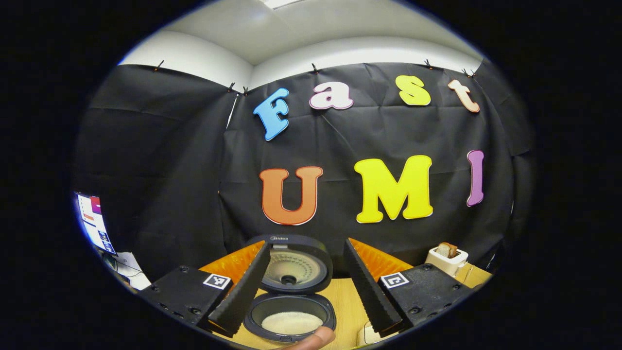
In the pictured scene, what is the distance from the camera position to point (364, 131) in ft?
1.890

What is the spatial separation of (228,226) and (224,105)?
847mm

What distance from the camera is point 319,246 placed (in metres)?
0.265

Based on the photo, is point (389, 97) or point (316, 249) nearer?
point (316, 249)

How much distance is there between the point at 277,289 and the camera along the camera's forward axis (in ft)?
0.910

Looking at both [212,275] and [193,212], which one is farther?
[193,212]

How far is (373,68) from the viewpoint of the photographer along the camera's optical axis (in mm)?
582

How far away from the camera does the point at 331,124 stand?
631 mm

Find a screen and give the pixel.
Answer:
(95,221)

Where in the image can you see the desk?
(347, 304)

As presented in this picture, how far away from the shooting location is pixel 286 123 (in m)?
0.715

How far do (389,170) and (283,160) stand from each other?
0.454m

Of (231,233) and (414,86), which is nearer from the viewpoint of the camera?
(414,86)

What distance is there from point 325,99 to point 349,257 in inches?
29.19

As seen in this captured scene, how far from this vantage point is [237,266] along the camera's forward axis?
84 millimetres

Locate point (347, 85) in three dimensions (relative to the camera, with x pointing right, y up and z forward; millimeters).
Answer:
(188, 523, 636)

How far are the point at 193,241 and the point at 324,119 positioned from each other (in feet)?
3.054

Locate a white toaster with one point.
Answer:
(447, 260)

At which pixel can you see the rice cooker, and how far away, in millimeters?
(290,291), 273 millimeters

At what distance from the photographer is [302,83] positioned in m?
0.735

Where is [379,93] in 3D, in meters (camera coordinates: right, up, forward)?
(0.320, 0.441, 0.567)
